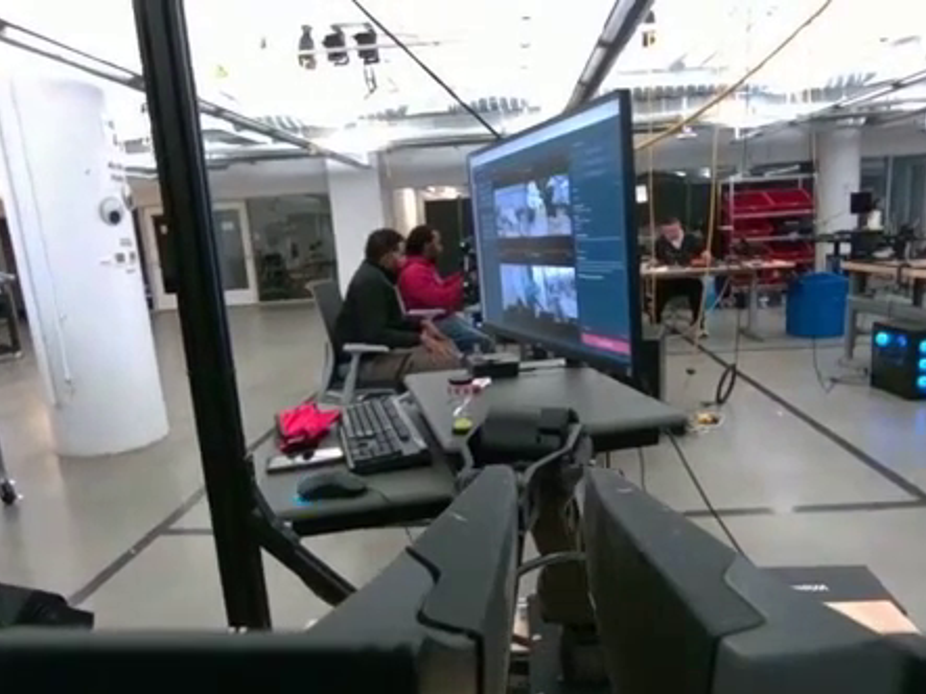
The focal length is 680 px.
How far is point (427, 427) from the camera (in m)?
1.44
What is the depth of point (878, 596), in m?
2.04
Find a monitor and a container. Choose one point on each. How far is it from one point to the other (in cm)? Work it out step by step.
Monitor: at (552, 176), depth ≈ 120.4 cm
Container: at (816, 293), depth ≈ 622.2 cm
Offset in the image plane ≈ 295.3 cm
Depth offset = 622.2 - 120.4 = 501.8 cm
Distance = sqrt(offset in the image plane^2 + depth offset^2) = sqrt(295.3^2 + 501.8^2) = 582.2 cm
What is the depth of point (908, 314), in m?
5.22
